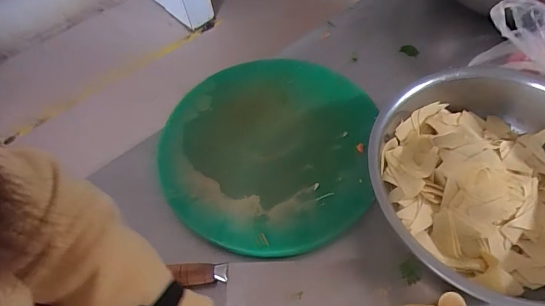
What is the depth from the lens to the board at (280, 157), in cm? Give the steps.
Edges: (156, 157), (366, 157)
Real size across the line of sight ≈ 38.3 cm
Size in the image = 366 − 156 = 210 px
Focal length ≈ 400 px
Distance from the camera = focal length × real size / size in the image = 400 × 38.3 / 210 = 73.0 cm
